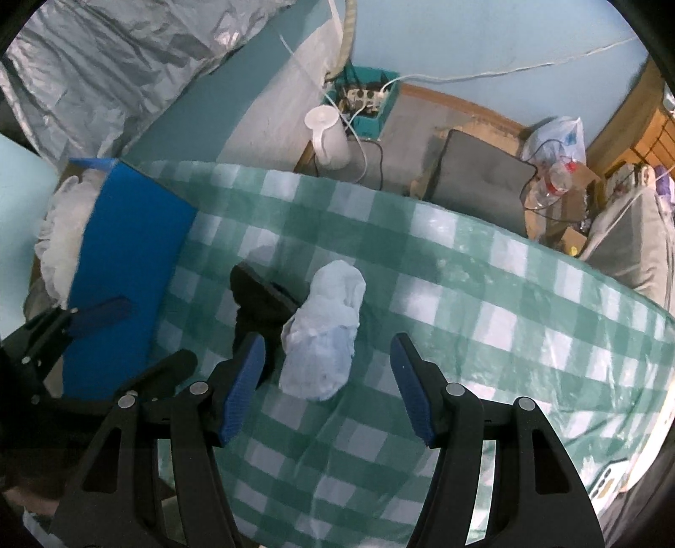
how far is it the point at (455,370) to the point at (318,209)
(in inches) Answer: It's about 6.5 in.
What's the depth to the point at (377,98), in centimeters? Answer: Its depth is about 91.3 cm.
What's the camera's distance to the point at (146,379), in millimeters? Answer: 94 mm or so.
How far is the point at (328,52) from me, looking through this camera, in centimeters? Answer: 78.2 cm.
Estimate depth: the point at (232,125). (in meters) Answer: Looks like 0.610 m.
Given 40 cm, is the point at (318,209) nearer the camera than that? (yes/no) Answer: Yes.
